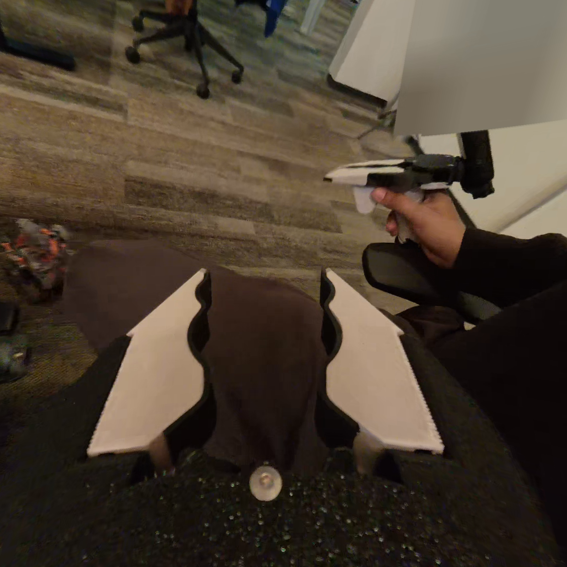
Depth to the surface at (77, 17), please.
The depth is 157.6 cm.

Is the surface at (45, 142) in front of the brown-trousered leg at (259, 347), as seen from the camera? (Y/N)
N

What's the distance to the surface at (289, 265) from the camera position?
That's 121.4 cm.

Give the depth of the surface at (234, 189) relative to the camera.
About 133.6 cm from the camera.

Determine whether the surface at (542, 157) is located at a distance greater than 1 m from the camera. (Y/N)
Y

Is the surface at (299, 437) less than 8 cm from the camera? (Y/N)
N

